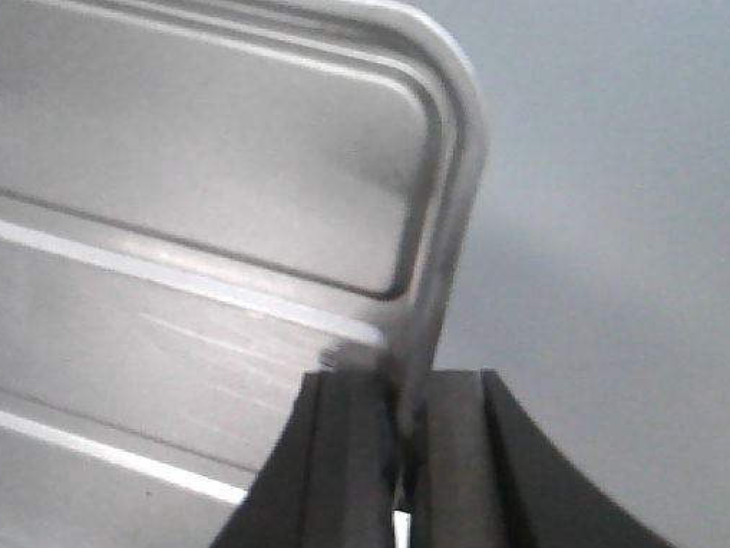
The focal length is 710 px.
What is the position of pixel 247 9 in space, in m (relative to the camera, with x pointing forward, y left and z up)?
(0.102, 0.017, 0.038)

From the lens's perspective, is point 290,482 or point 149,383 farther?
point 149,383

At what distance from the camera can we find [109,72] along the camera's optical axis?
0.12 meters

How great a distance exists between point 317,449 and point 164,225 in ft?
0.17

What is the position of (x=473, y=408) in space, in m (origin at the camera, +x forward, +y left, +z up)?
(0.102, -0.016, -0.019)

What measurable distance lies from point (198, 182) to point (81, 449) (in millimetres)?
65

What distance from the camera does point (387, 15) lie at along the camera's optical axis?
3.71 inches

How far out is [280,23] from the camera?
102 millimetres

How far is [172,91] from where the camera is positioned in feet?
0.37

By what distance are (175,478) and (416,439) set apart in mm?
63

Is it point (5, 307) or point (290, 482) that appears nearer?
point (290, 482)

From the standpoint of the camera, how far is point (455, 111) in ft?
0.33

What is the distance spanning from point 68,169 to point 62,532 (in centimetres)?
8.2

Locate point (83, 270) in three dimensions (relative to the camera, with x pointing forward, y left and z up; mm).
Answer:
(130, 50, 1)

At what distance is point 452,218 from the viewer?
0.349 ft

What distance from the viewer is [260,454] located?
0.463 feet

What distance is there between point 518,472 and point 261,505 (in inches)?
1.16

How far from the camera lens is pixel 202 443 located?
143 millimetres

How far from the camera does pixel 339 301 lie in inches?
4.73

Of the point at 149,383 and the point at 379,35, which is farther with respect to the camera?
the point at 149,383

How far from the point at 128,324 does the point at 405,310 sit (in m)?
0.05
